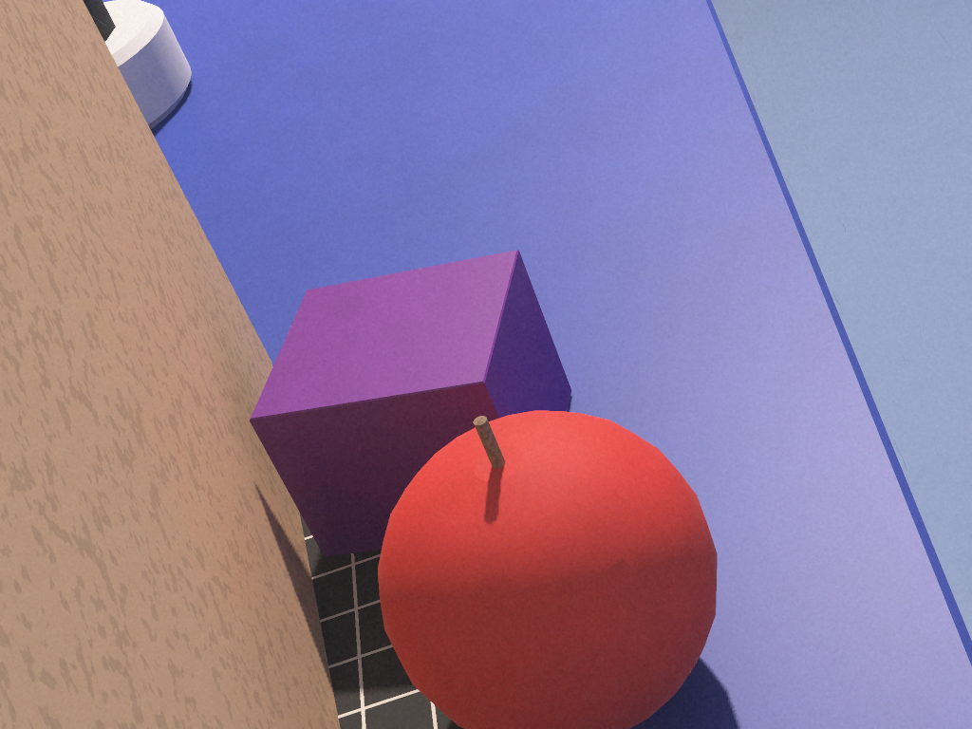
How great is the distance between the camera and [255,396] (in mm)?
368

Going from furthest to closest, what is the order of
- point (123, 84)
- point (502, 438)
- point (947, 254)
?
point (947, 254) → point (123, 84) → point (502, 438)

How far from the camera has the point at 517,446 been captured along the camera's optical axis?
256 mm

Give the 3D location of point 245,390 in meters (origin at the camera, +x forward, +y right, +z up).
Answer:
(0.355, -0.059, -0.006)

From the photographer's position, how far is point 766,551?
0.30 meters

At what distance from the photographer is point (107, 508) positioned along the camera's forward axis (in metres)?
0.20

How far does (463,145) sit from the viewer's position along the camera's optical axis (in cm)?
49.2

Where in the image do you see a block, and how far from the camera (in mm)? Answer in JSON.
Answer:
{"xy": [399, 385], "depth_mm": 309}

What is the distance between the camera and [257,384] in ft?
1.24

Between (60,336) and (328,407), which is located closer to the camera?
(60,336)

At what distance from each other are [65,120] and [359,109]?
0.27 m

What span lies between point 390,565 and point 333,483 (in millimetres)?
71

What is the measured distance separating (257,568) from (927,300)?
1.65 m

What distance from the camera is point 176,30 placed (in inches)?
27.14

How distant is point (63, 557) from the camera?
0.571ft

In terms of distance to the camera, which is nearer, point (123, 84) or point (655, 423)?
point (655, 423)

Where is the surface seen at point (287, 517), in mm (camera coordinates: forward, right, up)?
(339, -47, -36)

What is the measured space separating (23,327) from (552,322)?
0.21 m
